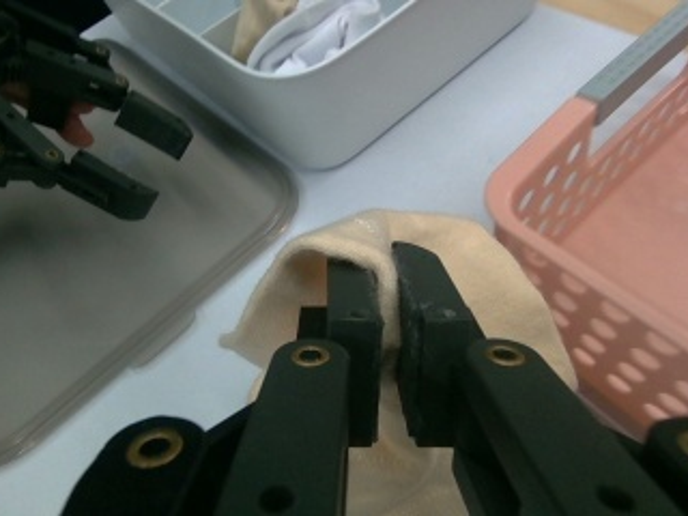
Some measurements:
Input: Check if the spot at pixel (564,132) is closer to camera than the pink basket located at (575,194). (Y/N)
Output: Y
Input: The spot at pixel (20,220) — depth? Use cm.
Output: 31.9
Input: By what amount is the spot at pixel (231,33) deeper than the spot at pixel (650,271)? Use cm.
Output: 9.2
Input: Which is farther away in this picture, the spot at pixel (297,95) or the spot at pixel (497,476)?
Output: spot at pixel (297,95)
